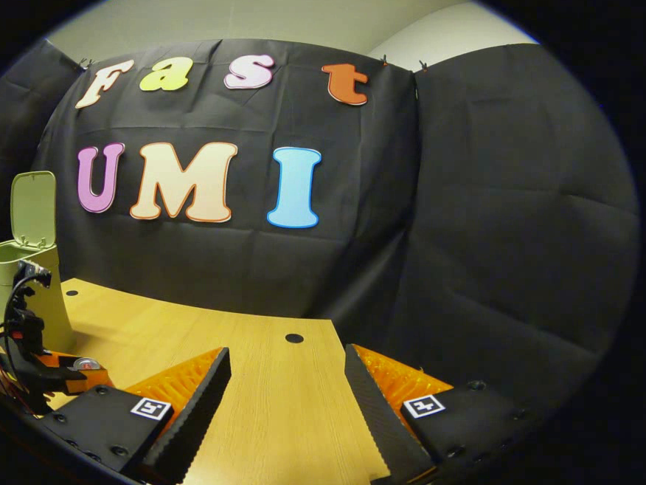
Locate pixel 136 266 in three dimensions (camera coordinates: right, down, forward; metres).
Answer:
(-0.670, 0.103, 0.647)

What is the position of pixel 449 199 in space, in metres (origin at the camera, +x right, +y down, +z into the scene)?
(0.428, -0.158, 0.691)

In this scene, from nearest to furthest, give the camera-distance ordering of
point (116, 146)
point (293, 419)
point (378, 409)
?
point (378, 409)
point (293, 419)
point (116, 146)

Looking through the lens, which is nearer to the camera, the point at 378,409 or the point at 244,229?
the point at 378,409

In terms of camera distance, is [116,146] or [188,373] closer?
[188,373]

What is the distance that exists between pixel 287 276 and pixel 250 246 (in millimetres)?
171

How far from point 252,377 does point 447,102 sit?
1.18 m

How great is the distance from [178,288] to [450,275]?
918 millimetres

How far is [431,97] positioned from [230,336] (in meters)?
1.25

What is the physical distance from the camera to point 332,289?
0.85m

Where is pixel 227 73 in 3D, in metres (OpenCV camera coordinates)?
(-0.345, -0.778, 0.643)

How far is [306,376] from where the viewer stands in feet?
1.58

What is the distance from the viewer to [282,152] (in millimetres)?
724

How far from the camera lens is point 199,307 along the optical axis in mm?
724

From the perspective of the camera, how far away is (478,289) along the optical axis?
547 mm

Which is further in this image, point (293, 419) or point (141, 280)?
point (141, 280)

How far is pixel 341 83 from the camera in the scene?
0.75 m

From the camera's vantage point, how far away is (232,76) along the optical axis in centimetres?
65.2

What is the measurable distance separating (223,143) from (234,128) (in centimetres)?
7.8

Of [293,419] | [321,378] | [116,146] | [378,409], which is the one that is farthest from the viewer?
[116,146]

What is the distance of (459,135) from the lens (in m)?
0.63

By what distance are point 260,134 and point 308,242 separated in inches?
17.98

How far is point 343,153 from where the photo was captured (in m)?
0.77
